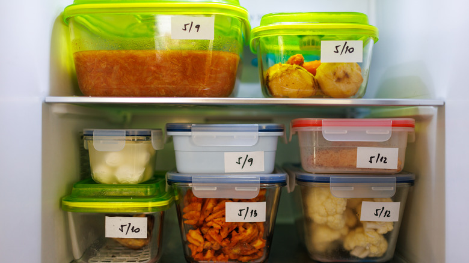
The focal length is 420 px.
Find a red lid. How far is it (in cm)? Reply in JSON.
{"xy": [353, 122], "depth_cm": 54.2}
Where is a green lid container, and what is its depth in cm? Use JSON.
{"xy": [118, 197], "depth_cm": 55.5}
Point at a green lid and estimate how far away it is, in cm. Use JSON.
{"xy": [312, 25], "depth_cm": 55.2}
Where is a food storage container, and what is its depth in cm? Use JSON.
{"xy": [314, 54], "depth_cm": 57.0}
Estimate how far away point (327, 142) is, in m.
0.55
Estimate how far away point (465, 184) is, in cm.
47.8
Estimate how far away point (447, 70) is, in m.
0.50
